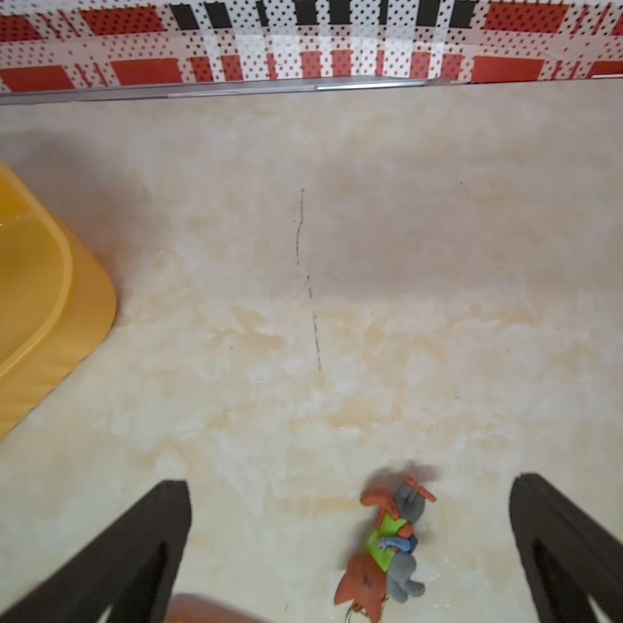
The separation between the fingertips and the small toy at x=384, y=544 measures 151 millimetres.
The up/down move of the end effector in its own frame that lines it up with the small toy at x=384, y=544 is 132 millimetres down.
